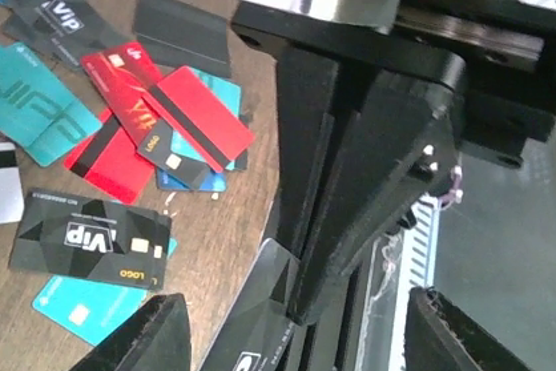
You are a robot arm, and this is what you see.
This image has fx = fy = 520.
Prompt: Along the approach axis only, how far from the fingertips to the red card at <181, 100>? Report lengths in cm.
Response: ~32.3 cm

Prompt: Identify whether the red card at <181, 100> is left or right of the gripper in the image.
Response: left

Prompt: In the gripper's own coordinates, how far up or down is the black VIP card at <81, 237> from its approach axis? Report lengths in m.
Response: 0.129 m down

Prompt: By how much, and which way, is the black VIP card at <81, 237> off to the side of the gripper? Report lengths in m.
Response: 0.138 m to the left

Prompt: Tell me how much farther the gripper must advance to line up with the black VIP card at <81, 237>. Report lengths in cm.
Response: ~20.3 cm

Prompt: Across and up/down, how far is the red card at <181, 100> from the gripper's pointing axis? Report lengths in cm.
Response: 9.3 cm to the left, 8.1 cm down

